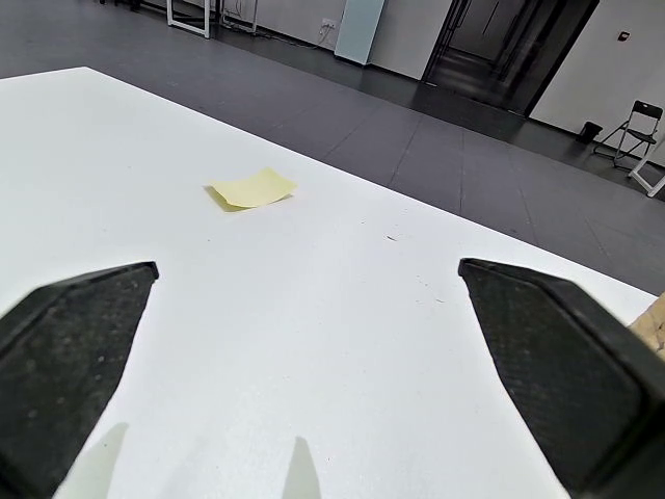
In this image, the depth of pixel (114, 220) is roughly 26.0 cm.
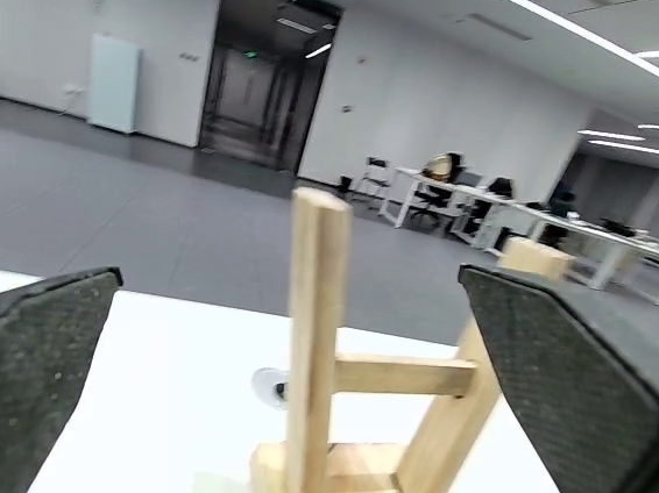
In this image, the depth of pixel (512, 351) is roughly 7.7 cm.
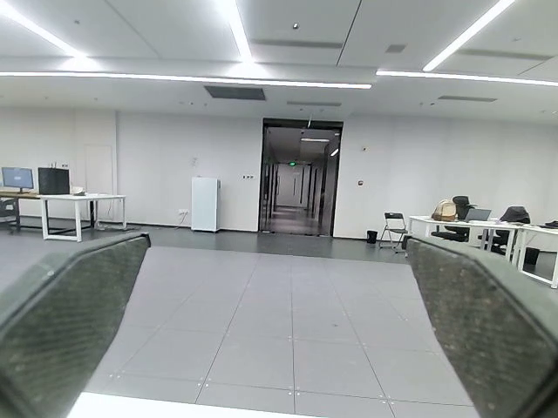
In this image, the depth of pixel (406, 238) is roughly 9.4 cm.
